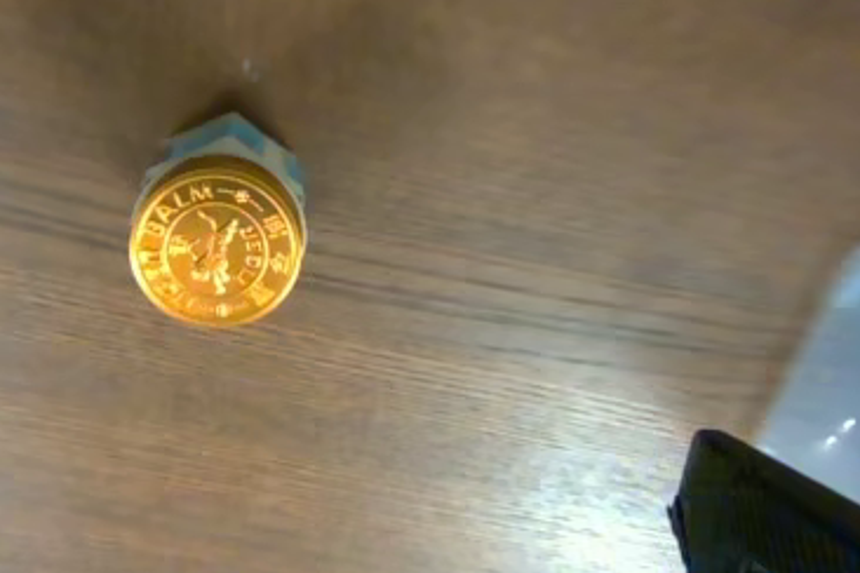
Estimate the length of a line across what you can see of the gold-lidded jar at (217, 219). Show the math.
Actual size ≈ 3.9 cm
Endpoints: (139, 202), (306, 239)
Size in pixels = √((306 − 139)² + (239 − 202)²) = 171 px
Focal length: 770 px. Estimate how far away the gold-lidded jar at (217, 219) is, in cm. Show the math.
Depth = focal length × actual size ÷ size in pixels = 770 × 3.9 ÷ 171 = 17.6 cm
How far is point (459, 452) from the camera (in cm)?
25.6
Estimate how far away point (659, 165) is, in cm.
22.8
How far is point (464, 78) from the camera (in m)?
0.216
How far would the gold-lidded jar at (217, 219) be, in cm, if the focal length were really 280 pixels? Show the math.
Depth = focal length × actual size ÷ size in pixels = 280 × 3.9 ÷ 171 = 6.4 cm
